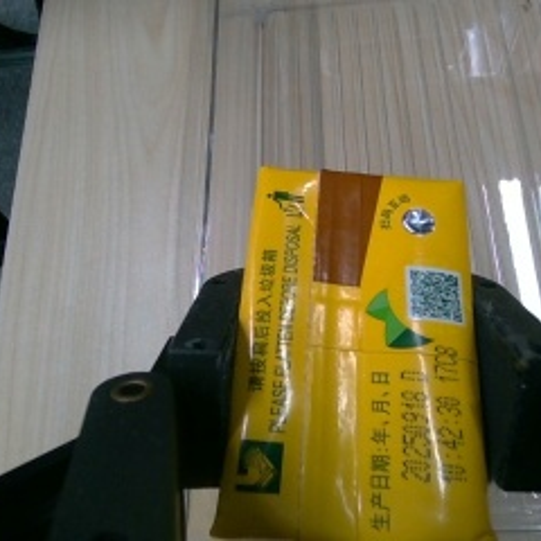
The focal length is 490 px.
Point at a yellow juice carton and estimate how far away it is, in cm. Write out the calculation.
Position in the image: (352, 226)
Edge pixels: (238, 352), (475, 359)
Apparent size = √((475 - 238)² + (359 - 352)²) = 237 px
True size ≈ 3.9 cm
Depth = focal length × true size / apparent size = 490 × 3.9 / 237 = 8.1 cm
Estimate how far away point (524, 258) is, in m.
0.204
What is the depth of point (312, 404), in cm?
7.7
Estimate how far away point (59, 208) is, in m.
0.232
